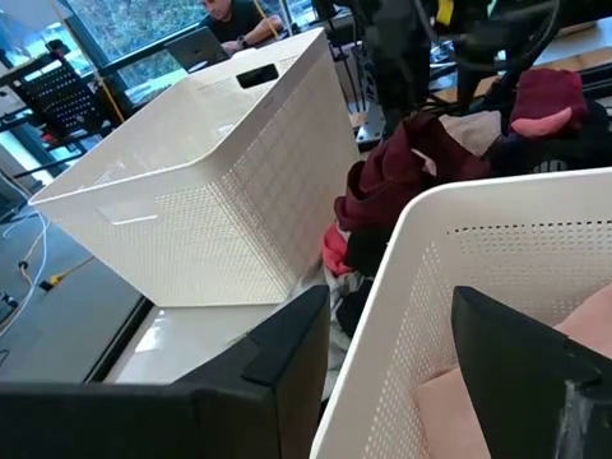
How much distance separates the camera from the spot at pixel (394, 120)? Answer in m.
Looks like 0.670 metres.

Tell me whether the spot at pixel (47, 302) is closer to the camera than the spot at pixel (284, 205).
no

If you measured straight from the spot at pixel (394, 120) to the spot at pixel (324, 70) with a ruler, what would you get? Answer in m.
Approximately 0.153 metres.

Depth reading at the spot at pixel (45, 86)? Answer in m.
Close to 2.334 metres.

